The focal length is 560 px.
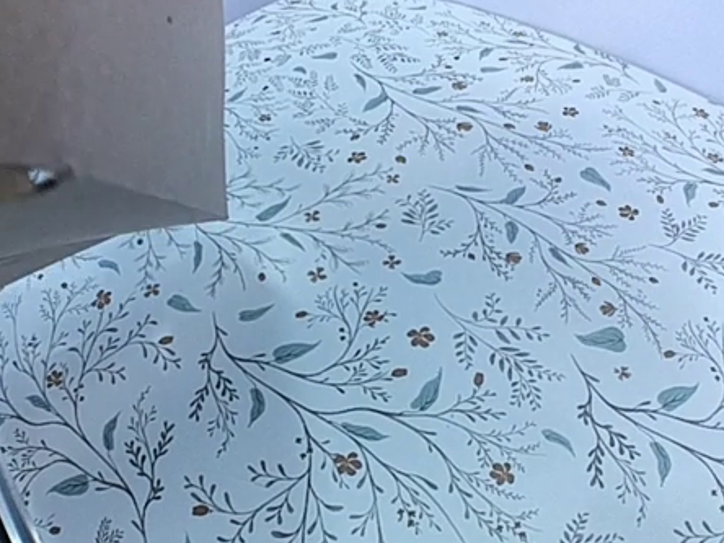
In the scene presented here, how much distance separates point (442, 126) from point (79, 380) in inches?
14.95

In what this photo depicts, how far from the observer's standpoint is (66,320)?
1.332 ft

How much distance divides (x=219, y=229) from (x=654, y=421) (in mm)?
355

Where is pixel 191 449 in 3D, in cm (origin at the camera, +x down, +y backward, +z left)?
(11.0, -32.2, 10.5)

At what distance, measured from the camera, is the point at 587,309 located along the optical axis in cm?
35.3

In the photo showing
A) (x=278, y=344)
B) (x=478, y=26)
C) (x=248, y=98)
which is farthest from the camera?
(x=478, y=26)

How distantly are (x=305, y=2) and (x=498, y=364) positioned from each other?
0.640 metres

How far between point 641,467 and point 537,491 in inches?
2.55

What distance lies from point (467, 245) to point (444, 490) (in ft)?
0.599

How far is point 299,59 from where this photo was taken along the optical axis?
2.067ft

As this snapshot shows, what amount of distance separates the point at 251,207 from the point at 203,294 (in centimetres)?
9.4

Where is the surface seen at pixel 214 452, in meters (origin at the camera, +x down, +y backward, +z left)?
(0.110, -0.319, 0.090)

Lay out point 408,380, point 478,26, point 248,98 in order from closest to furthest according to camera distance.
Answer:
point 408,380 < point 248,98 < point 478,26

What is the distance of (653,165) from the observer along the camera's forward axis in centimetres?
43.7

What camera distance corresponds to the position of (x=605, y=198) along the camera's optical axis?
0.419 m

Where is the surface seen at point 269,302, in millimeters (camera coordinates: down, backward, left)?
(22, -392, 66)

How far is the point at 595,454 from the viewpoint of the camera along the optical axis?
0.947 ft

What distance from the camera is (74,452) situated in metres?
0.328

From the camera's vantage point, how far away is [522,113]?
50.3 centimetres

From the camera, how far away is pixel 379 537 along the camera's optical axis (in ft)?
0.903

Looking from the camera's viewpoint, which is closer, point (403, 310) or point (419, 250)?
point (403, 310)

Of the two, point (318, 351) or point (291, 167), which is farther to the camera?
point (291, 167)
